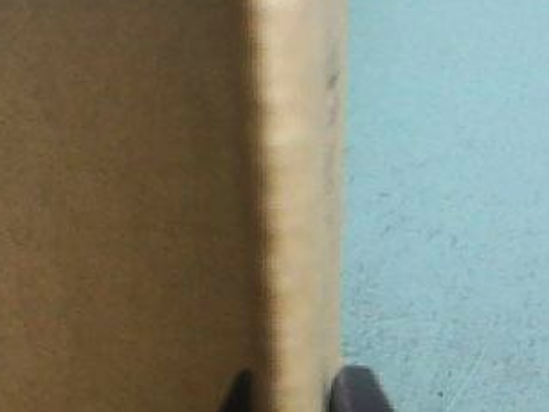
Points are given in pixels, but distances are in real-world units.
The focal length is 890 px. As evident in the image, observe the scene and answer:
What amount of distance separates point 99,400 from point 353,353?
9.04 inches

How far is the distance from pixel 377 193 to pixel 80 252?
269mm

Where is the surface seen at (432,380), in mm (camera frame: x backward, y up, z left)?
(-390, -77, -70)

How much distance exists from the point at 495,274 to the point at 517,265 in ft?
0.037

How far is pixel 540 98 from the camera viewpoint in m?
0.443

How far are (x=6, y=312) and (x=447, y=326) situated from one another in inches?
10.31

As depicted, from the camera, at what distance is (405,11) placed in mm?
463

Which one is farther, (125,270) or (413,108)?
(413,108)

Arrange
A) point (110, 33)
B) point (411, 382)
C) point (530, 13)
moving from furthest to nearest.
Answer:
point (530, 13) → point (411, 382) → point (110, 33)

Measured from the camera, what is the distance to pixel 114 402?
0.581 ft

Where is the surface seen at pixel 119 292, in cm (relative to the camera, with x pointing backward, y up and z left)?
(-17.1, -1.7, 3.0)

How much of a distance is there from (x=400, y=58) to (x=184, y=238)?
1.013ft

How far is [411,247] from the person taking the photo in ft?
1.357

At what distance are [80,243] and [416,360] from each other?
253 mm

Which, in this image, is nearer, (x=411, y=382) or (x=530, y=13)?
(x=411, y=382)

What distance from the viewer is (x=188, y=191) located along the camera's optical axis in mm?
163

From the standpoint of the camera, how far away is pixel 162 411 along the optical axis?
17.7cm

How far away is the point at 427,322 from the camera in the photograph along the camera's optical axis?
15.74 inches

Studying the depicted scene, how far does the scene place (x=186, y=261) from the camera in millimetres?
167

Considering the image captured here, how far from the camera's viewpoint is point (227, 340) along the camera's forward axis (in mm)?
171

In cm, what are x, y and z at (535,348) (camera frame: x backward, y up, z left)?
(-39.5, -6.3, -11.6)

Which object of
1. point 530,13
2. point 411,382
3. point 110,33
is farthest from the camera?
point 530,13

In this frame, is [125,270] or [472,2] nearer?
[125,270]
